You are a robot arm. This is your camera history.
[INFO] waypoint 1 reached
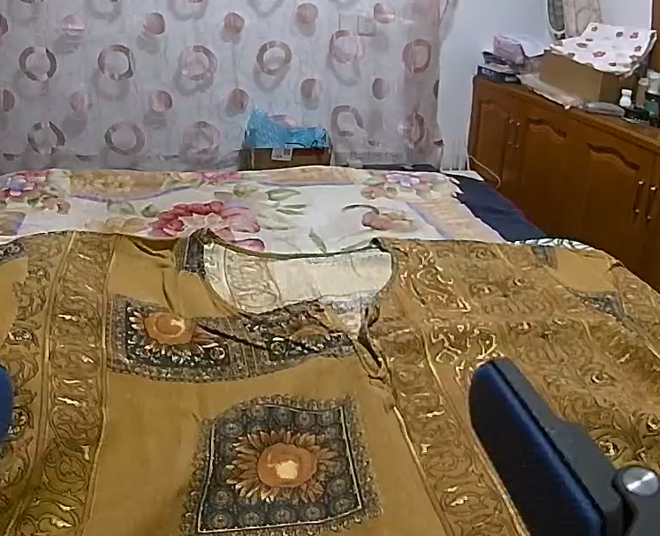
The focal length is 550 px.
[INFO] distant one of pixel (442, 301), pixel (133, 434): Pixel (442, 301).
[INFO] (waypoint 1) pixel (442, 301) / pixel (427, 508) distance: 23 cm.
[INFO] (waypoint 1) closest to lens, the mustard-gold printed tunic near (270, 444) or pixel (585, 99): The mustard-gold printed tunic near (270, 444).
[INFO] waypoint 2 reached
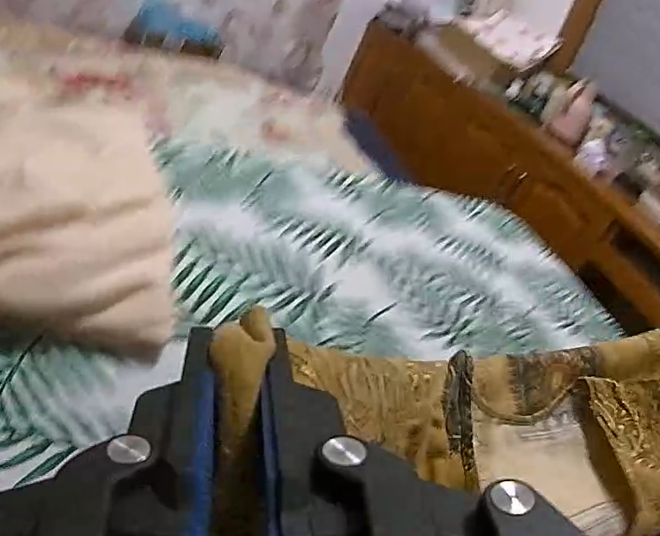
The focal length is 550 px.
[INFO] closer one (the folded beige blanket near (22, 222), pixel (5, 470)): Pixel (5, 470).
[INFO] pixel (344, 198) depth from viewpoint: 52 cm.
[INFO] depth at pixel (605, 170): 167 cm.
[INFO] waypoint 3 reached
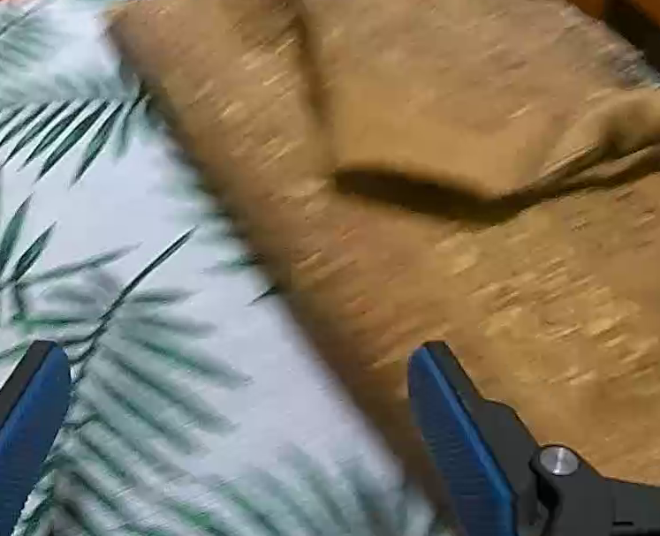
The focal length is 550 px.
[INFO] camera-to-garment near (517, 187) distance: 20 cm.
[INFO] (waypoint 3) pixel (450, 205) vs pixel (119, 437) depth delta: 5 cm.
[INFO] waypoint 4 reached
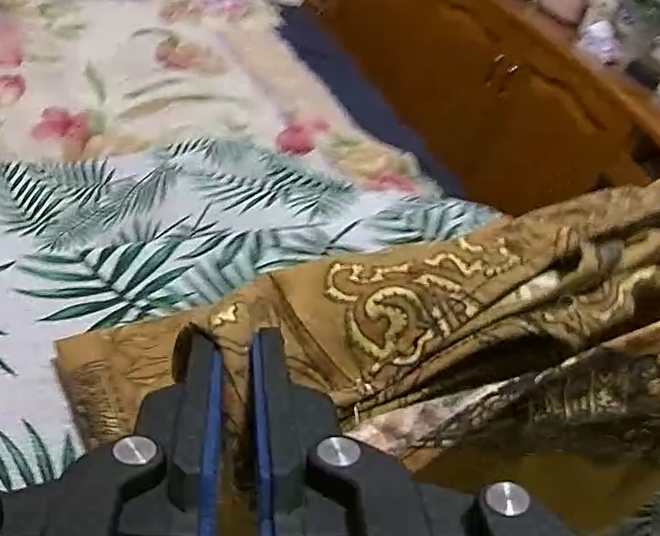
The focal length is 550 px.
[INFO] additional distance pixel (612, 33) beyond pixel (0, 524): 123 cm.
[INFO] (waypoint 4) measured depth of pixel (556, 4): 139 cm.
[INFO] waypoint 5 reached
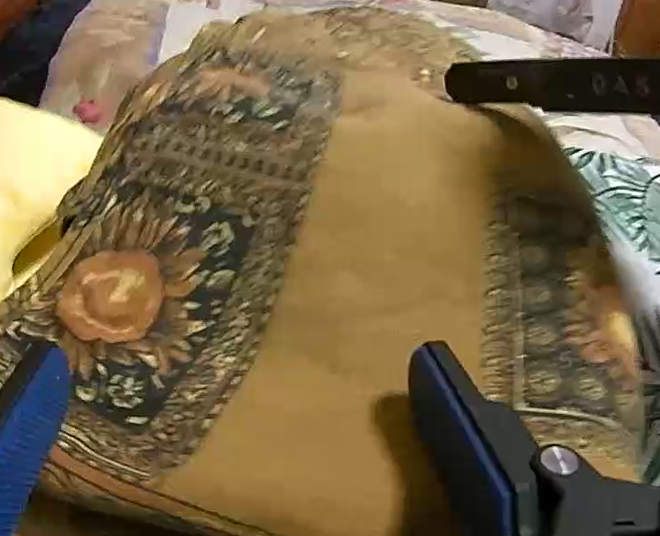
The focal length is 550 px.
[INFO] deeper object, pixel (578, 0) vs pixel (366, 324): Pixel (578, 0).
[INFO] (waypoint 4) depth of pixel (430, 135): 157 cm.
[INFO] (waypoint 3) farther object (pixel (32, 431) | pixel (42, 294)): Pixel (42, 294).
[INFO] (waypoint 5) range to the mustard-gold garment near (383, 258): 14 cm.
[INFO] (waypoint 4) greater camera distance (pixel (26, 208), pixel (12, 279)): Pixel (26, 208).
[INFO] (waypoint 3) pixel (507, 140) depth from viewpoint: 22 cm.
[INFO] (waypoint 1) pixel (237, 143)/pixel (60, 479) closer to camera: Pixel (60, 479).
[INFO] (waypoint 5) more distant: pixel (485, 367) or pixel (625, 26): Pixel (625, 26).
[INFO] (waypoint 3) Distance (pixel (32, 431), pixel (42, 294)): 9 cm.
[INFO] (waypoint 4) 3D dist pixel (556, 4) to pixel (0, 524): 171 cm.
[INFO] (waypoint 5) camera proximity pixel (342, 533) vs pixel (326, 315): Pixel (342, 533).
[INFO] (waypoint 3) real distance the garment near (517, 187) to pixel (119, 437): 16 cm.
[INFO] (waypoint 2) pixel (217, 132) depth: 118 cm.
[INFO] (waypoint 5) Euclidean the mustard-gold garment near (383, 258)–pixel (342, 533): 7 cm.
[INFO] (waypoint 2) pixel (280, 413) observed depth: 9 cm.
